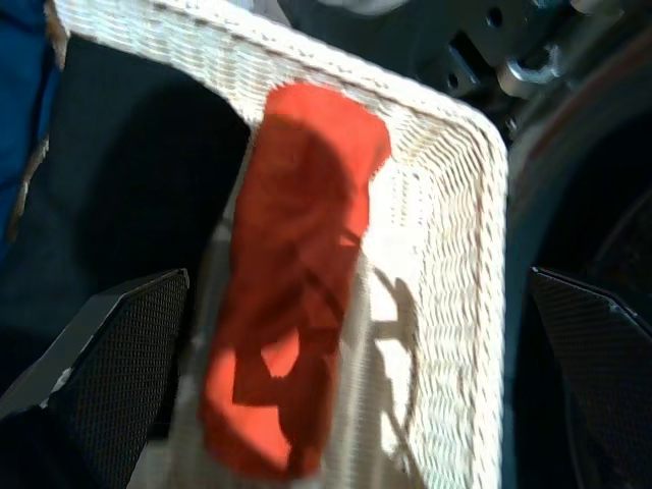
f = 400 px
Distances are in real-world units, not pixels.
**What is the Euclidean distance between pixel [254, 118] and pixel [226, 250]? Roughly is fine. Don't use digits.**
ten centimetres

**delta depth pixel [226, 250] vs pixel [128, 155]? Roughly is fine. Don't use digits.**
four centimetres

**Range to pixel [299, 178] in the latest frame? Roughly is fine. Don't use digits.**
twenty-five centimetres

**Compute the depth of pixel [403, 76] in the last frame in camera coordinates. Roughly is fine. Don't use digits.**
twenty-seven centimetres

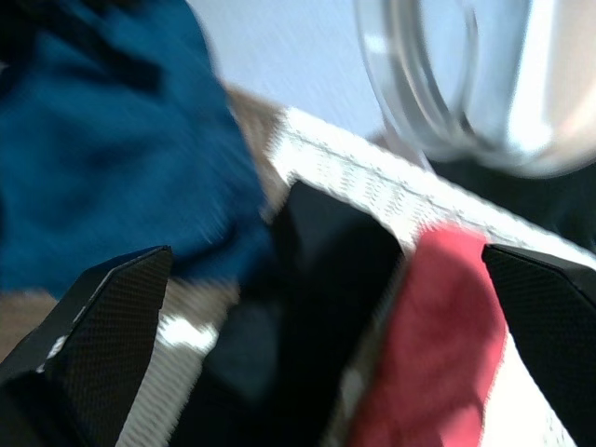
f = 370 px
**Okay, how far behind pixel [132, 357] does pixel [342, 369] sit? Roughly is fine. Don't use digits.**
eighteen centimetres

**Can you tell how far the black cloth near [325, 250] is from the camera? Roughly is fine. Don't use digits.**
twenty-nine centimetres

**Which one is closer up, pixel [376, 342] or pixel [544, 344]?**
pixel [544, 344]

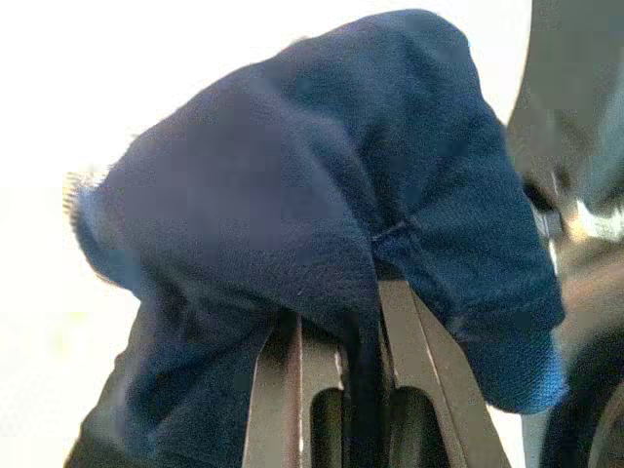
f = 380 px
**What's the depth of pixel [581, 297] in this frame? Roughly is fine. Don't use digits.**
twenty-five centimetres

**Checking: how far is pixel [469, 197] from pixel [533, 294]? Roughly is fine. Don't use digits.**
three centimetres

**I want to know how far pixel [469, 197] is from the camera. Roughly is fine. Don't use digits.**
ten centimetres

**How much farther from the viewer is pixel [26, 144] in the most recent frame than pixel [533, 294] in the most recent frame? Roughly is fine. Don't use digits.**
nineteen centimetres

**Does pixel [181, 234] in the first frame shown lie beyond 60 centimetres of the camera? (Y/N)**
N

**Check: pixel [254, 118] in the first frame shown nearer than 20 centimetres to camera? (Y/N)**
N

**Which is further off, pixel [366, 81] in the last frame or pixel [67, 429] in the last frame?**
pixel [67, 429] in the last frame

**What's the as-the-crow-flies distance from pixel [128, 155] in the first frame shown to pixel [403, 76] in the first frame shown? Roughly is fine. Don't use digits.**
nineteen centimetres

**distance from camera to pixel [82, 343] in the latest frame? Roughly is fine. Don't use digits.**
twenty-eight centimetres

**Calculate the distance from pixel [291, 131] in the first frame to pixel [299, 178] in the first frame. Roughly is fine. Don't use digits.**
three centimetres

